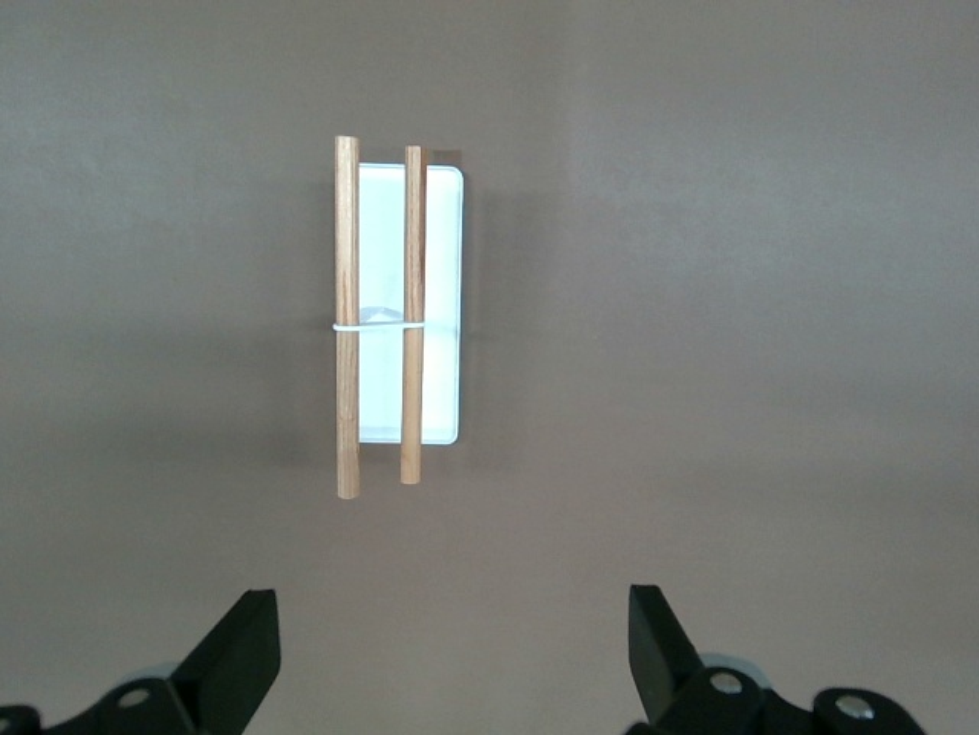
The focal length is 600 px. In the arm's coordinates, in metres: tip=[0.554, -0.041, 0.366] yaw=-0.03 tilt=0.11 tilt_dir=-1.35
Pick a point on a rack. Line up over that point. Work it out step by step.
Rack: pixel (383, 305)
Going straight down, the gripper lands at: (471, 363)
Offset right in the image ≈ -0.074 m
Offset up in the image ≈ 0.054 m
Image right, in the arm's axes = (cos(yaw), sin(yaw)) = (cos(-0.03), sin(-0.03)) = (1.000, -0.030)
Image up, in the arm's axes = (-sin(yaw), cos(yaw)) = (0.030, 1.000)
Move = offset right · image right + offset up · image up = -0.074 · (1.000, -0.030) + 0.054 · (0.030, 1.000) = (-0.072, 0.056) m
New position = tip + move = (0.554, -0.041) + (-0.072, 0.056) = (0.482, 0.015) m
Distance to move = √((-0.072)² + 0.056²) = 0.091 m
Lined up to begin with (within 0.02 m)? 0.091 ≥ 0.02, so no
